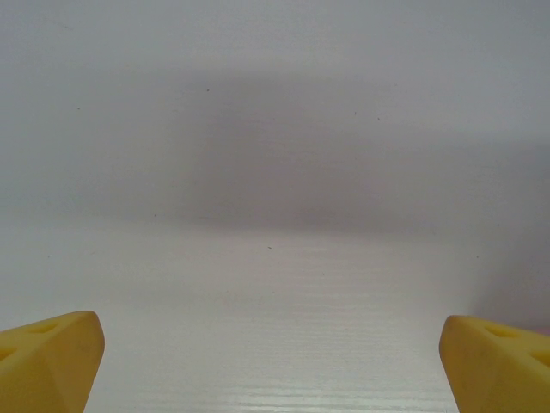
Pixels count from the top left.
How distant is the surface at [202, 229] from the surface at [443, 393]? Answer in a sentence. -> The 3D distance between the surface at [443, 393] and the surface at [202, 229] comes to 6.3 in.
In this picture, how far from the camera is the surface at [500, 88]? Tell me briefly. -> The surface at [500, 88] sits 7.8 in from the camera.
Now determine: the surface at [506, 355] or the surface at [443, 393], which is farther from the camera? Answer in a sentence. -> Of the surface at [506, 355] and the surface at [443, 393], the one sitting further away is the surface at [443, 393].
